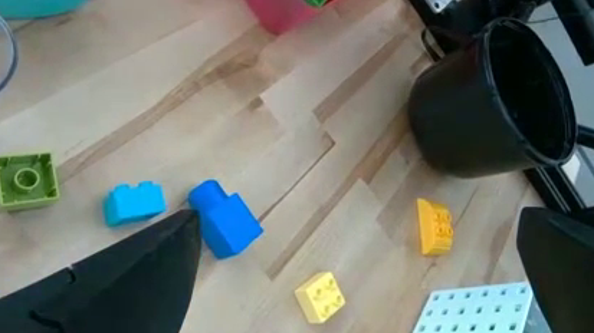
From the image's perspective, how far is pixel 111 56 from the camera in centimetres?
37.1

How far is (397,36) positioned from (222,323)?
0.42 metres

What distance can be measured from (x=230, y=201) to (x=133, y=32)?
0.16 metres

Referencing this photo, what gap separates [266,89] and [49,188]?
216mm

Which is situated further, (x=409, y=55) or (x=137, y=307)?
(x=409, y=55)

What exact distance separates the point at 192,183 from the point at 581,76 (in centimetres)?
341.3

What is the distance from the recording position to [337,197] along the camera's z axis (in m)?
0.47

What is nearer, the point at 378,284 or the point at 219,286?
the point at 219,286

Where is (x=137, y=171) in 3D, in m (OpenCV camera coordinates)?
(-0.120, 0.003, 0.360)

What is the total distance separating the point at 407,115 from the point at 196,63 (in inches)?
10.78

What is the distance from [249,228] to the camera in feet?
1.19

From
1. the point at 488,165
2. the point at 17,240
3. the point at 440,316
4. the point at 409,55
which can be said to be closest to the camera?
the point at 17,240

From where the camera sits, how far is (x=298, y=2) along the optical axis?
42.4 cm

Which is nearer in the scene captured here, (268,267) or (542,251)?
(542,251)

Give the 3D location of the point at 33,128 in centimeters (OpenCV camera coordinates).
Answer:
(-18.0, -2.6, 32.6)

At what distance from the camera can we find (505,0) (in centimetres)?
55.5

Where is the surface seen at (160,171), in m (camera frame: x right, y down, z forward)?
(-0.106, 0.004, 0.370)

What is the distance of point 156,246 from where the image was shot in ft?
0.28

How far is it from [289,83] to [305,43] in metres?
0.06

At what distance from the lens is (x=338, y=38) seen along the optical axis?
1.746 ft

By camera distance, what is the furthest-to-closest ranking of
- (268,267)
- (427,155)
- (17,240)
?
(427,155) > (268,267) > (17,240)

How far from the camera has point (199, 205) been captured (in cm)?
35.8

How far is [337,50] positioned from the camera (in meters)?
0.53
